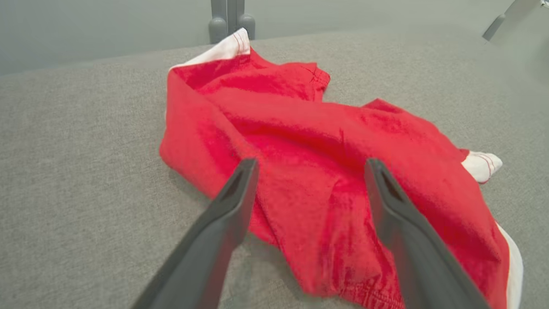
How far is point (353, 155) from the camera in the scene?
0.183 m

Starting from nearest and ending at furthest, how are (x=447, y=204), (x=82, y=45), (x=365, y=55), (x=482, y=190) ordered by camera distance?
1. (x=447, y=204)
2. (x=482, y=190)
3. (x=365, y=55)
4. (x=82, y=45)

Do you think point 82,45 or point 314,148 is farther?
point 82,45

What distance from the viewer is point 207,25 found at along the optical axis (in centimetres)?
61.5

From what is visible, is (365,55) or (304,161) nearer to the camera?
(304,161)

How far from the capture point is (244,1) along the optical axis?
23.76 inches

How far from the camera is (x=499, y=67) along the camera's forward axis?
1.375 feet

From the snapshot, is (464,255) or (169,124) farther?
(169,124)

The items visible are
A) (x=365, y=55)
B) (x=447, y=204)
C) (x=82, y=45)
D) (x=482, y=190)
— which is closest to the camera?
(x=447, y=204)

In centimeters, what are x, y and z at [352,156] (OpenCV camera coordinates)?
(5.5, 0.1, 18.4)

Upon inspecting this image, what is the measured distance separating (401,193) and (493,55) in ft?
1.803

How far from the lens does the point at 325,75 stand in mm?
300

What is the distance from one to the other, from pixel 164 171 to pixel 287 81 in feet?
0.471

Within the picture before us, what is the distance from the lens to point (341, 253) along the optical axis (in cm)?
16.6

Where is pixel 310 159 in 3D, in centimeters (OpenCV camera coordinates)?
(2.7, 0.4, 19.5)

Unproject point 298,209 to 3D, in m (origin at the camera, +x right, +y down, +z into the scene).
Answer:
(0.016, 0.035, 0.170)

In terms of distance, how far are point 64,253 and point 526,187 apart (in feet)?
1.433

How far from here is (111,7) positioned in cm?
51.6

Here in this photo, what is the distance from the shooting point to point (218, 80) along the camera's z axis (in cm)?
26.1

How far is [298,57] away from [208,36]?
0.365m

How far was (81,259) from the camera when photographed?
190mm

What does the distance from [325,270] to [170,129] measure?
147 millimetres

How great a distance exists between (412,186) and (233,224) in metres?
0.135
